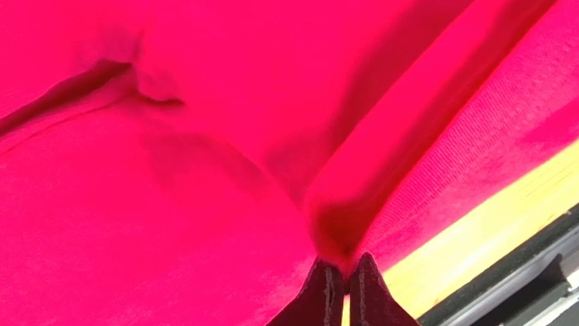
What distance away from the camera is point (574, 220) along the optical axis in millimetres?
227

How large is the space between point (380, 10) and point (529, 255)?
0.485ft

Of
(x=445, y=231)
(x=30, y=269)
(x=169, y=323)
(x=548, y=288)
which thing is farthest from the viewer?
(x=548, y=288)

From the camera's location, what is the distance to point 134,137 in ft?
0.465

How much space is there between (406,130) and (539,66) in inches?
1.50

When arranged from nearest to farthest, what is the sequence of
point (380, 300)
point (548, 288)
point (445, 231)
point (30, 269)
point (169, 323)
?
point (380, 300) → point (30, 269) → point (169, 323) → point (445, 231) → point (548, 288)

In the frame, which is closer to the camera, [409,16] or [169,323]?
[409,16]

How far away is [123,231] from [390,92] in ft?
0.272

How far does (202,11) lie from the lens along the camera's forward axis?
5.00 inches

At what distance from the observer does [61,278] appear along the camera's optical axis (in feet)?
0.509

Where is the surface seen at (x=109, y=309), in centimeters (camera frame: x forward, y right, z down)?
(16.4, -5.3, 4.4)

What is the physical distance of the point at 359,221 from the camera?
0.136 meters

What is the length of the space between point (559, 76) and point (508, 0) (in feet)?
0.088

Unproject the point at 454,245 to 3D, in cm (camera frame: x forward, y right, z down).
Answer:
(20.1, 6.4, 3.2)

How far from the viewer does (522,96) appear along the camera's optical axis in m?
0.134

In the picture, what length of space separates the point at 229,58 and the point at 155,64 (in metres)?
0.017

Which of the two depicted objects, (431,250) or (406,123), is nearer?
(406,123)

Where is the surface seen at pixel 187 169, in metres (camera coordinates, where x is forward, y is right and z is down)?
(0.151, -0.027, 0.002)

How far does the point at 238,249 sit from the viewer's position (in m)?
0.167

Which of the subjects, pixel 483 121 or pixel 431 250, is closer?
pixel 483 121

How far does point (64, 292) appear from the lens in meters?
0.158

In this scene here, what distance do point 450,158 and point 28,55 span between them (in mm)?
101

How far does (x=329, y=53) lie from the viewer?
138 millimetres
